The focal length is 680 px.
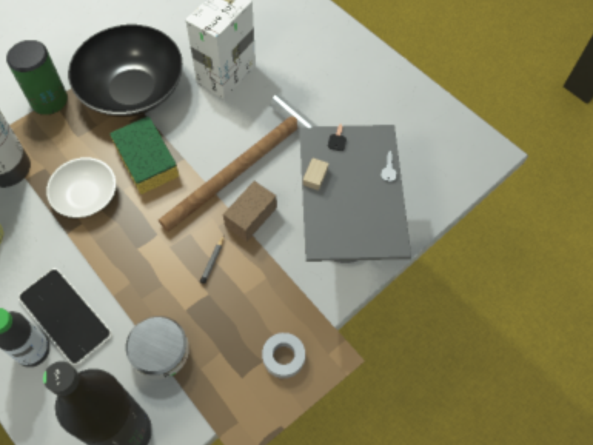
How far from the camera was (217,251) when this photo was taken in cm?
103.0

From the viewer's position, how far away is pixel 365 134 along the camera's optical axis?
3.170 ft

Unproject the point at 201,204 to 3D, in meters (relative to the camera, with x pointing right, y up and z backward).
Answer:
(-0.150, 0.029, -1.059)

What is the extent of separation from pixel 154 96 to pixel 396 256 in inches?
21.27

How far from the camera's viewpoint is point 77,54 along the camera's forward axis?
3.762ft

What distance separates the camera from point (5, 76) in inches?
46.86

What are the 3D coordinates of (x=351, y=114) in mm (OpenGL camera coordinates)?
(95, 186, -1163)

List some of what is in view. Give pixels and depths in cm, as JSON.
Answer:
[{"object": "bottle", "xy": [99, 411], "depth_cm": 71.9}, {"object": "hammer", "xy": [239, 162], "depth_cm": 108.3}, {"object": "phone", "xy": [65, 316], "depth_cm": 98.1}]

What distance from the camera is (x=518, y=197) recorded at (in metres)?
2.152

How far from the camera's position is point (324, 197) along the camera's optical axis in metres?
0.918

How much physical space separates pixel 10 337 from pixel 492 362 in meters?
1.413

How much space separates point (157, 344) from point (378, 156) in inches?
15.89

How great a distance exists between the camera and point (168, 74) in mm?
1175

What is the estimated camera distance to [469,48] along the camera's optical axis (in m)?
2.428

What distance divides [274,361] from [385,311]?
42.13 inches
